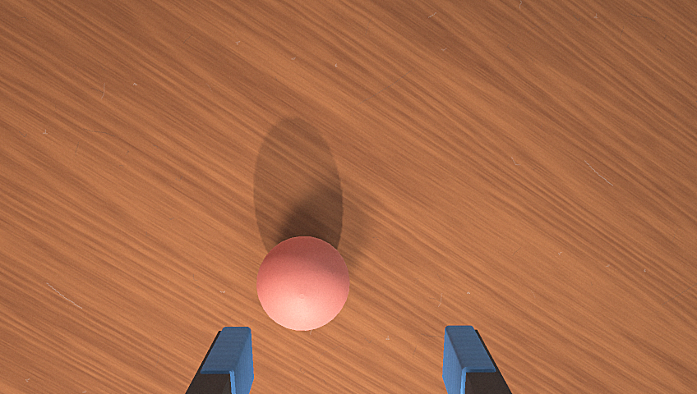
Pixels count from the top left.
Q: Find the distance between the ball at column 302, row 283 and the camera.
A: That's 0.244m.
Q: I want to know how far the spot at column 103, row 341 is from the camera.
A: It's 0.294m away.
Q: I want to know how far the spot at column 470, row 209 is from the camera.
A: Looks like 0.305m.
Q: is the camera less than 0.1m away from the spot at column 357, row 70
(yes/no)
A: no
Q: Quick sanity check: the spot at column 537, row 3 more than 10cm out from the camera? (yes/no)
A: yes
